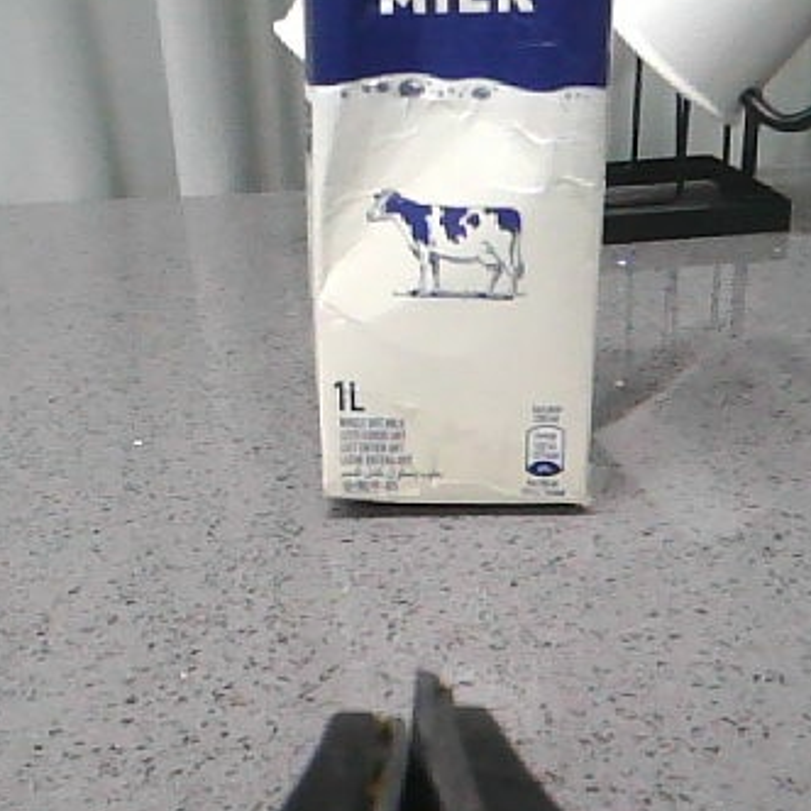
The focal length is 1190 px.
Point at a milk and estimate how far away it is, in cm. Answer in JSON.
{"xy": [458, 91], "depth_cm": 28.4}
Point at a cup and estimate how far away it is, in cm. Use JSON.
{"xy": [719, 40], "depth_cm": 52.5}
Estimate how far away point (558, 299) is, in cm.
30.3
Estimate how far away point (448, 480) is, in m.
0.327
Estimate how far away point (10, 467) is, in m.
0.384
